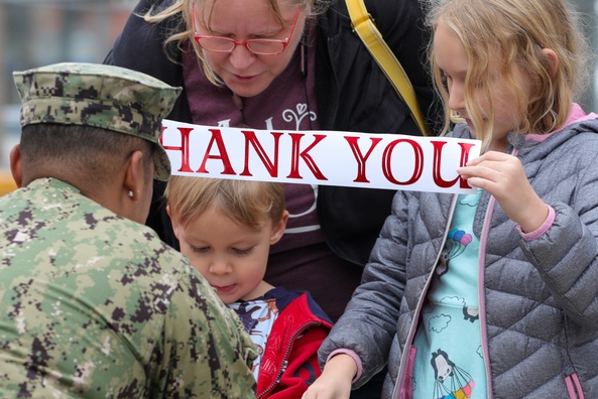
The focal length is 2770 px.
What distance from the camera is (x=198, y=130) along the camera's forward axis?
16.9ft

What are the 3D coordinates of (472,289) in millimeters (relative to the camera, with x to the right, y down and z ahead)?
(306, 159, 4888)

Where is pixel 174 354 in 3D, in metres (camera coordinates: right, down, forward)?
(-0.16, 0.20, 3.66)

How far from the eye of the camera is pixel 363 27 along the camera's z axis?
543cm

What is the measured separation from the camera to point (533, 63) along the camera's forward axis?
4697 mm

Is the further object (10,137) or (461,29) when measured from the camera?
(10,137)

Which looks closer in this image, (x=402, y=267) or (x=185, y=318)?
(x=185, y=318)

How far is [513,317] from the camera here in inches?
186

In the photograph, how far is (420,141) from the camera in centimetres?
490

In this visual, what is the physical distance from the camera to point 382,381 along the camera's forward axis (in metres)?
5.63

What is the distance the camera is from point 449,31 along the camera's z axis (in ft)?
15.6

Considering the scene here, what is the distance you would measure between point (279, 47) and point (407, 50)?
1.60ft

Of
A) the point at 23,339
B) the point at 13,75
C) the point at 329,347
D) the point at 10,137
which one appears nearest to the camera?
the point at 23,339

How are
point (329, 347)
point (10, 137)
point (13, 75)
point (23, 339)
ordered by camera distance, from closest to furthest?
1. point (23, 339)
2. point (13, 75)
3. point (329, 347)
4. point (10, 137)

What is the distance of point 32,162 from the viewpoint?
3.83 meters

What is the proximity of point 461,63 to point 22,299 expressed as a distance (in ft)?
4.66

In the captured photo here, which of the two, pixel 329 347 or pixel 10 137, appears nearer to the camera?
pixel 329 347

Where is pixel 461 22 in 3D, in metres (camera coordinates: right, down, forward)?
(0.28, -0.30, 4.70)

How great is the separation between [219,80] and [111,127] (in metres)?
1.61

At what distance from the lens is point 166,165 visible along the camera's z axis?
4.07 metres

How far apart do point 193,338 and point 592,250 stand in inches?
35.7

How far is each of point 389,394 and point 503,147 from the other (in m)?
0.51

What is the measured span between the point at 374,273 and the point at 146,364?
169cm
